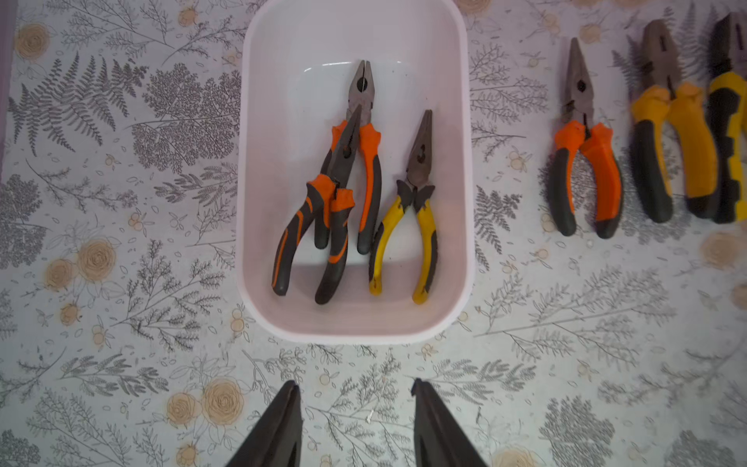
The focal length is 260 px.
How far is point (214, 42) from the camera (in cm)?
26.0
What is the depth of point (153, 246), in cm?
24.9
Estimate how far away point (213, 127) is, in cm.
25.4
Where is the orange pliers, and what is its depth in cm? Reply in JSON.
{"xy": [574, 138], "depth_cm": 21.9}
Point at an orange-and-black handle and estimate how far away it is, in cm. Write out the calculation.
Position in the image: (320, 188)
Opposite edges: (273, 288), (327, 176)
Apparent span = sqrt((327 - 273)**2 + (288 - 176)**2) = 124 px
Physical span ~ 9.3 cm
Distance from the camera = focal length * physical span / apparent span = 260 * 9.3 / 124 = 19.5 cm
